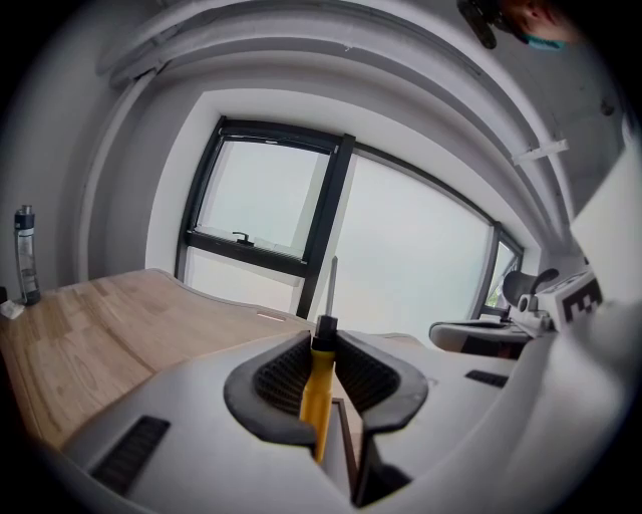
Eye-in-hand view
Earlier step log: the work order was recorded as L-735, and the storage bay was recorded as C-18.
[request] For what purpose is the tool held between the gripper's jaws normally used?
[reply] Turning screws
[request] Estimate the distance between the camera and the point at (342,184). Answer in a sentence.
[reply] The estimated depth of the point at (342,184) from the camera is 83.8 cm.
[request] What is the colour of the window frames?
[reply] Black
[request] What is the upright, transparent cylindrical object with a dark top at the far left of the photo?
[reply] A bottle
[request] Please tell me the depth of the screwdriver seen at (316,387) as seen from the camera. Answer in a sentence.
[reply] The z-distance from the camera to the screwdriver seen at (316,387) is 8.9 cm.
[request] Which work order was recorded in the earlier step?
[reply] L-735
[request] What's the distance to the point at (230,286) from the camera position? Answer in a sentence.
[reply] From the look of it, the point at (230,286) is 93.5 cm from the camera.
